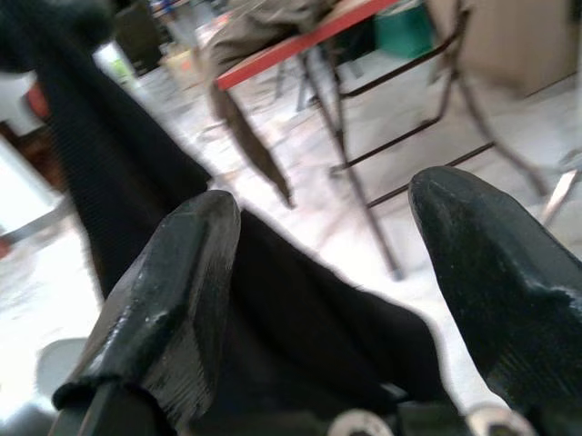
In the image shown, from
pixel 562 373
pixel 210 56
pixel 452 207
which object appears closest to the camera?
pixel 562 373

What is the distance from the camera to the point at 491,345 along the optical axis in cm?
6.8

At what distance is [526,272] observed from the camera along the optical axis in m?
0.058

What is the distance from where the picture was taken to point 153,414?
0.202 ft

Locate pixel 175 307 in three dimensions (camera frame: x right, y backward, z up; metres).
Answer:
(-0.018, -0.058, -0.015)

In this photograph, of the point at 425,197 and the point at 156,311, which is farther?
the point at 425,197

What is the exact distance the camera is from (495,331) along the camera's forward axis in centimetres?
6.6

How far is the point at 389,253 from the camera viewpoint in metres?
0.970

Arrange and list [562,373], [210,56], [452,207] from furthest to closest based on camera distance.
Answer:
[210,56]
[452,207]
[562,373]

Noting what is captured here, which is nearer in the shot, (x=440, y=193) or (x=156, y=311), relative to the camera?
(x=156, y=311)

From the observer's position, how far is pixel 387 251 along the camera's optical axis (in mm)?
965

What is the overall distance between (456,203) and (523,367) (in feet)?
0.102

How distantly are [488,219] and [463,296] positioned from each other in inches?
0.70

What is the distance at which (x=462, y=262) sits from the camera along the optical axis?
7.4cm

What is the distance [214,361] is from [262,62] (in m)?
0.745

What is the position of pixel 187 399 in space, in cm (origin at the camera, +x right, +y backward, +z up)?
(-1.8, -6.4, -3.2)

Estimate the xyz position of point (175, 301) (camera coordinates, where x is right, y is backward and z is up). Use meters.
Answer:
(-0.019, -0.058, -0.014)

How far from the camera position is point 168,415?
2.46 inches

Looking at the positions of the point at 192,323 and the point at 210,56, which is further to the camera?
the point at 210,56

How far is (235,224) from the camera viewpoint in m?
0.095

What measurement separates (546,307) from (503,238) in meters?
0.013

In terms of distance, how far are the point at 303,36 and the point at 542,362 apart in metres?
0.764
